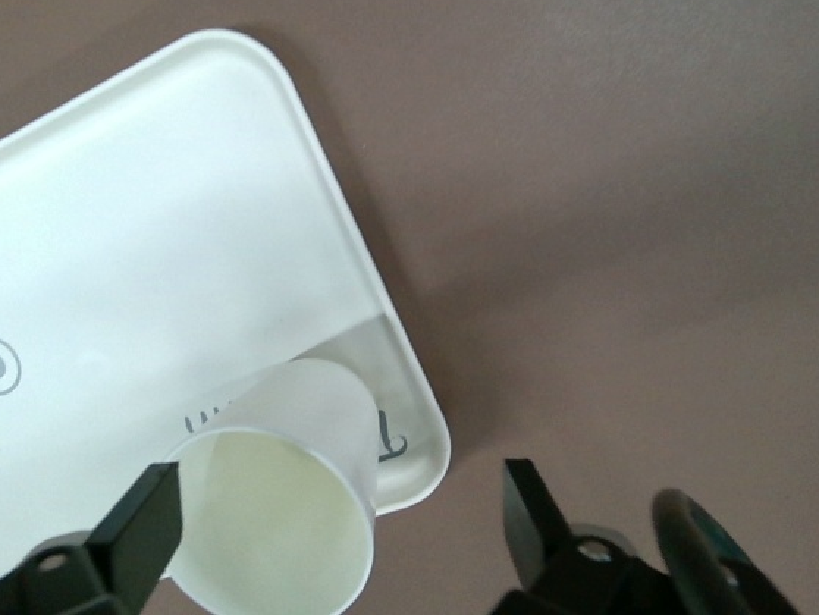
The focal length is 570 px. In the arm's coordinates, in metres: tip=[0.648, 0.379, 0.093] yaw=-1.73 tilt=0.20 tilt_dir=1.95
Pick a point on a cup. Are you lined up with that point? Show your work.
Cup: at (295, 523)
Where the gripper would land: (343, 467)
Error right in the image ≈ -0.025 m
Error up in the image ≈ -0.041 m
Image right, in the arm's axes = (cos(yaw), sin(yaw)) = (cos(-1.73), sin(-1.73)) = (-0.159, -0.987)
Image up, in the arm's axes = (-sin(yaw), cos(yaw)) = (0.987, -0.159)
Move = error right * image right + error up * image up = -0.025 * (-0.159, -0.987) + (-0.041) * (0.987, -0.159) = (-0.036, 0.031) m
Target = tip + move = (0.648, 0.379) + (-0.036, 0.031) = (0.612, 0.410) m
Length of the move = sqrt((-0.036)^2 + 0.031^2) = 0.048 m
Lined up (within 0.02 m)? 0.048 >= 0.02, so no
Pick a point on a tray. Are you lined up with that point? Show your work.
Tray: at (151, 247)
Where the gripper would land: (343, 467)
Error right in the image ≈ -0.104 m
Error up in the image ≈ 0.047 m
Image right, in the arm's axes = (cos(yaw), sin(yaw)) = (cos(-1.73), sin(-1.73)) = (-0.159, -0.987)
Image up, in the arm's axes = (-sin(yaw), cos(yaw)) = (0.987, -0.159)
Move = error right * image right + error up * image up = -0.104 * (-0.159, -0.987) + 0.047 * (0.987, -0.159) = (0.063, 0.095) m
Target = tip + move = (0.648, 0.379) + (0.063, 0.095) = (0.711, 0.474) m
Length of the move = sqrt(0.063^2 + 0.095^2) = 0.114 m
Lined up (within 0.02 m)? 0.114 >= 0.02, so no
